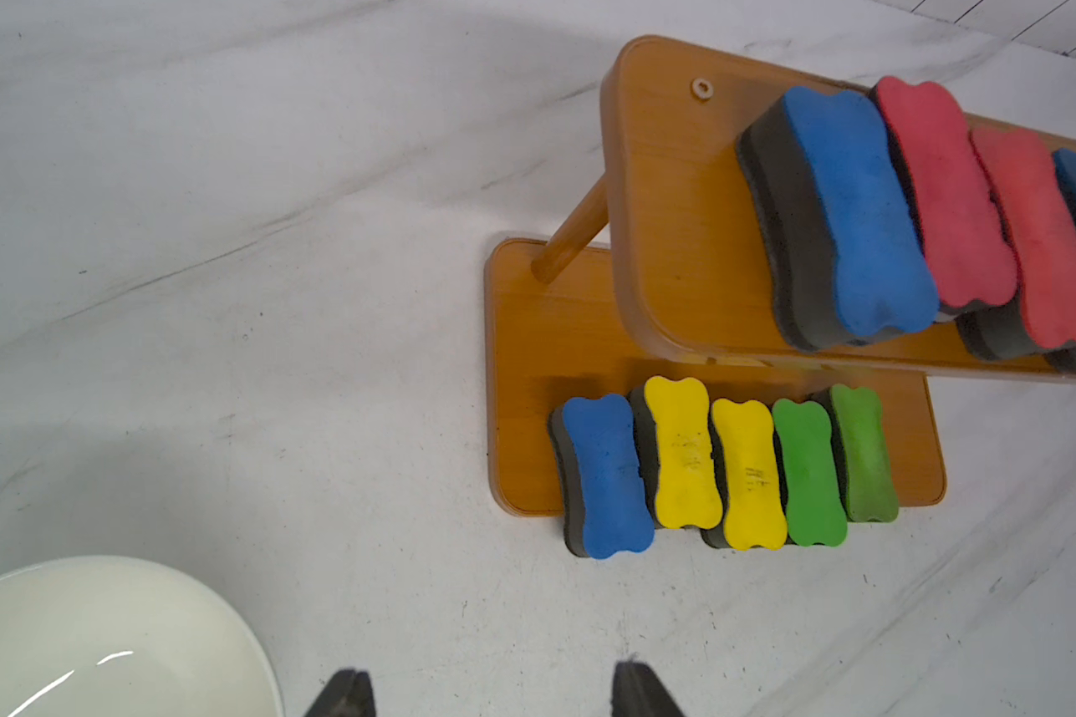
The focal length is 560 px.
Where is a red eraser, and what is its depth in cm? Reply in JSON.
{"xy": [971, 264], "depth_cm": 16.6}
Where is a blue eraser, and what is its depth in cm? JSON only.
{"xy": [609, 525], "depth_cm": 25.5}
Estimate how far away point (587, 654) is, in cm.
27.0
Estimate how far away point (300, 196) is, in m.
0.281
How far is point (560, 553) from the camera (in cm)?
27.8
